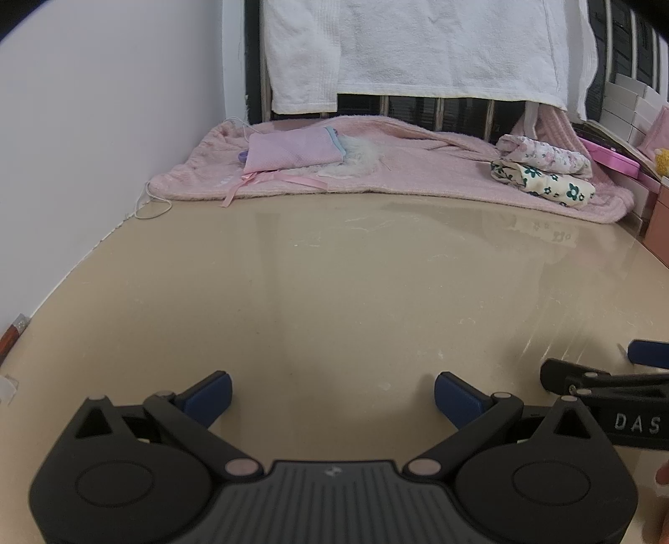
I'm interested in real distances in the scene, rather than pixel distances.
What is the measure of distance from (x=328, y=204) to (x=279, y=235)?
0.301 ft

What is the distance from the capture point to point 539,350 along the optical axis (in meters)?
0.173

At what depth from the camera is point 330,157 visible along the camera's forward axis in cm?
40.3

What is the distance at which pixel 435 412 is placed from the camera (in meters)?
0.142

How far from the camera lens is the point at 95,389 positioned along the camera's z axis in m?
0.142

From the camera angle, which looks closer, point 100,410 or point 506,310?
point 100,410

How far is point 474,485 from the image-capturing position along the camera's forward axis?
5.1 cm

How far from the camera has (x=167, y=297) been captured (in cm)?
21.3

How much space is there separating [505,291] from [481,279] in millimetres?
23

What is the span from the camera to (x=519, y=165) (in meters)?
0.382

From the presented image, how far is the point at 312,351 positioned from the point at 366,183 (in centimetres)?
27.6

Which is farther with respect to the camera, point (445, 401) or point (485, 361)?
point (485, 361)

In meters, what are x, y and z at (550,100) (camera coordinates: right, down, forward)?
(0.444, -0.418, 0.418)

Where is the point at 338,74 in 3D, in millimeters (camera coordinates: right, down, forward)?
(7, -447, 487)

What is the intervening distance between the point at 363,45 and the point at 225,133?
333 millimetres

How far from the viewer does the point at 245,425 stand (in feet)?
0.448

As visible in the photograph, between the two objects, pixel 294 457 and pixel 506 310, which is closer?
pixel 294 457
